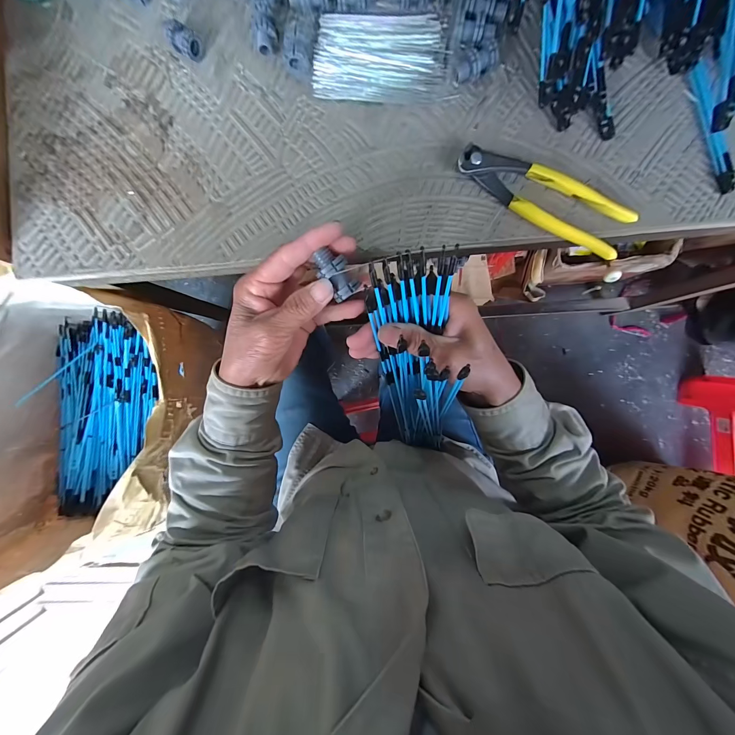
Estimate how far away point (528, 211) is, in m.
0.282
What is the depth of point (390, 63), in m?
0.299
